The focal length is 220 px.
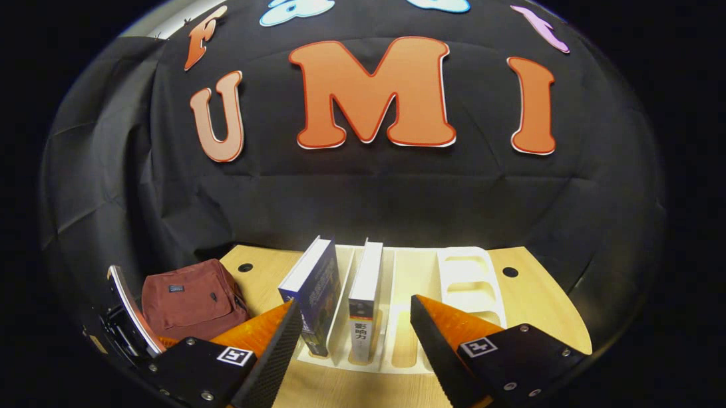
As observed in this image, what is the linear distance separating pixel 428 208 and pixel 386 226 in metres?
0.13

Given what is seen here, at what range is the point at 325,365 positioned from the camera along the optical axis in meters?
0.28

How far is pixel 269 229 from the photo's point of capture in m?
0.65

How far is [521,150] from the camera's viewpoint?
1.291 ft

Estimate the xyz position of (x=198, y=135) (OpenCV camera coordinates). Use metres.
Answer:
(-0.533, -0.261, 0.523)

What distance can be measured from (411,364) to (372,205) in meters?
0.43

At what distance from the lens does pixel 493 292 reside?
0.27 m

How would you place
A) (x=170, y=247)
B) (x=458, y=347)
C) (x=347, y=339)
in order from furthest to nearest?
(x=170, y=247) > (x=347, y=339) > (x=458, y=347)

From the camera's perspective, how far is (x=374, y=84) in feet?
1.28

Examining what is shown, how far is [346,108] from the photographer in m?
0.42

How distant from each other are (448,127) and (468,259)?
30.0cm

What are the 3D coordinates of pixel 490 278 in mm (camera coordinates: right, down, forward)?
(215, 139, 295)

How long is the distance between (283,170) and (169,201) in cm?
44.1

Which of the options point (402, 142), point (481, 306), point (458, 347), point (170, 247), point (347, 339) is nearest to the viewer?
point (458, 347)

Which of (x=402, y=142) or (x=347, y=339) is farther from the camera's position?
(x=402, y=142)

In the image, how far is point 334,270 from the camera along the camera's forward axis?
14.61 inches

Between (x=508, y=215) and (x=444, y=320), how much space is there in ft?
1.87

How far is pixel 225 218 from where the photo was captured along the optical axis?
623 millimetres

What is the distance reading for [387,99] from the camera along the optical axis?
1.313 feet

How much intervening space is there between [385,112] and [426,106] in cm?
8.9

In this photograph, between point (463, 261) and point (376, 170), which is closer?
point (463, 261)

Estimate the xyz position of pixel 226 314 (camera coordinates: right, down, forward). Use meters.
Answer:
(-0.286, 0.270, 0.334)
